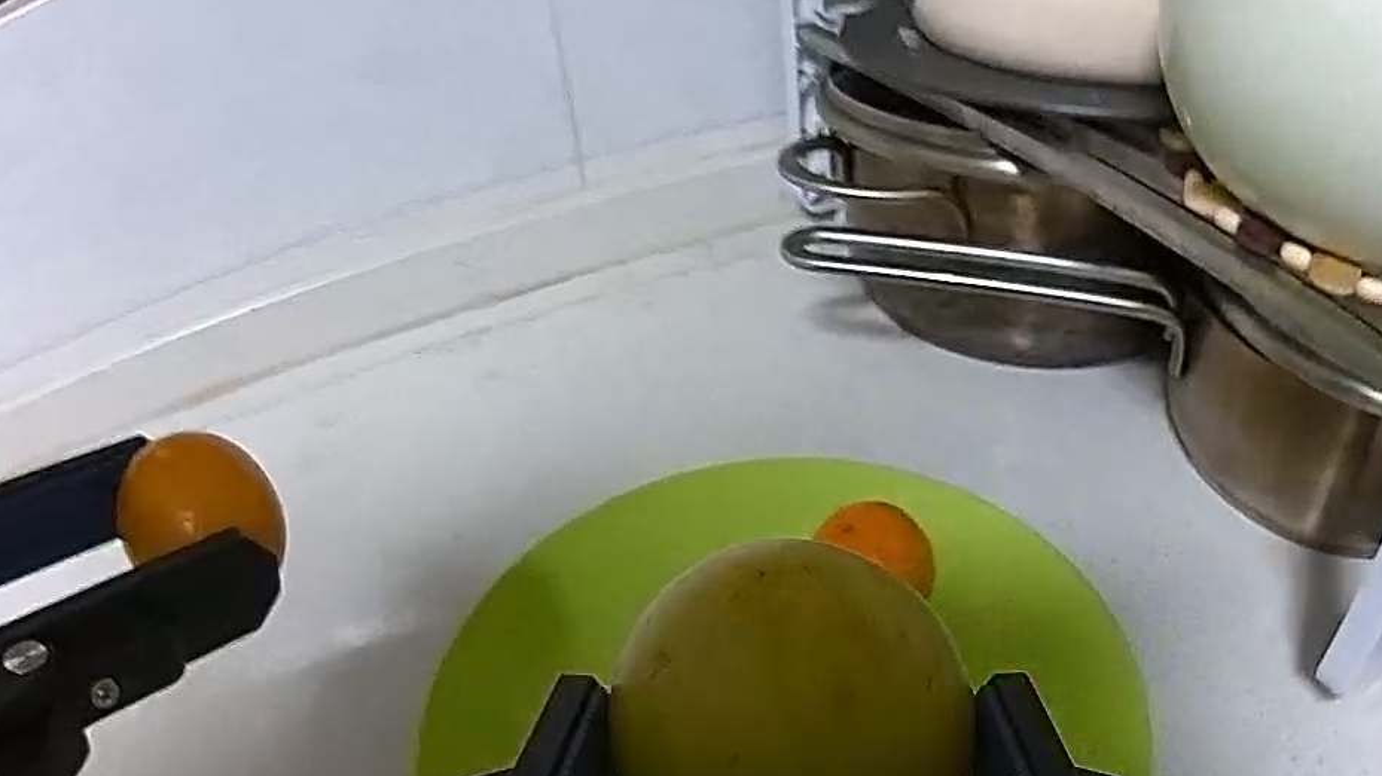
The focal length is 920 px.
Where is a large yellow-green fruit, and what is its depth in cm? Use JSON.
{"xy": [789, 714], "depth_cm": 10.3}
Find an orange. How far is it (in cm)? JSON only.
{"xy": [200, 497], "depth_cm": 12.9}
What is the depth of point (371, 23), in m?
0.39
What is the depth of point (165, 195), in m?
0.39
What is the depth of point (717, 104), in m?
0.50
